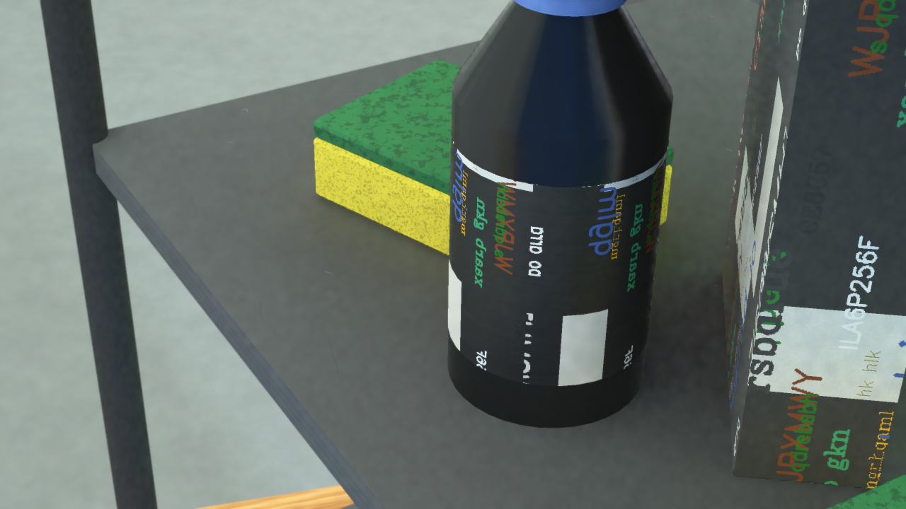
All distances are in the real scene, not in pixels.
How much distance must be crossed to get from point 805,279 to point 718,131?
211 mm

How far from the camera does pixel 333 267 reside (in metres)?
0.467

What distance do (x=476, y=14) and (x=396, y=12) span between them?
0.170 meters

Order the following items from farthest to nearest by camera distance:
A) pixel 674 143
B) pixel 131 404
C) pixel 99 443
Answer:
pixel 99 443 → pixel 131 404 → pixel 674 143

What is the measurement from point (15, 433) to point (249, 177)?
145.2 centimetres

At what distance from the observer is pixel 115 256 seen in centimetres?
56.5

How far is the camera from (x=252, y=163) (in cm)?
52.5

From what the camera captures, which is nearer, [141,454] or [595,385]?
[595,385]

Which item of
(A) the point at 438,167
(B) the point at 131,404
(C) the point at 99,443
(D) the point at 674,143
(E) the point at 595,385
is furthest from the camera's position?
(C) the point at 99,443

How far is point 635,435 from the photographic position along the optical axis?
0.398 metres

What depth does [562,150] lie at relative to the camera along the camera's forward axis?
1.156 feet

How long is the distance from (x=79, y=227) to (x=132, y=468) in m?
0.122

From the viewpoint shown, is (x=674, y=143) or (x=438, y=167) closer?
(x=438, y=167)

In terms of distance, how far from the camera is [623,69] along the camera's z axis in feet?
1.164

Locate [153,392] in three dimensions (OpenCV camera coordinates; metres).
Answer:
(-0.404, 0.186, 1.933)

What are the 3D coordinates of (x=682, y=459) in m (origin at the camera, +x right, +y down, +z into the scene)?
(0.063, 0.056, 0.390)

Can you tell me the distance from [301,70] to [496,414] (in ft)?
7.964

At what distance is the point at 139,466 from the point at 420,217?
0.222m

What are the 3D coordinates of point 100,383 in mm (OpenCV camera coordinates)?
(-147, 54, 598)

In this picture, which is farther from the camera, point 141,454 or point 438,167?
point 141,454

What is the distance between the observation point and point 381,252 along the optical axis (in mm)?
475

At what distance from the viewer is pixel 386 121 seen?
19.26 inches

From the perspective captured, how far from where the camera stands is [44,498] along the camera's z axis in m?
1.754
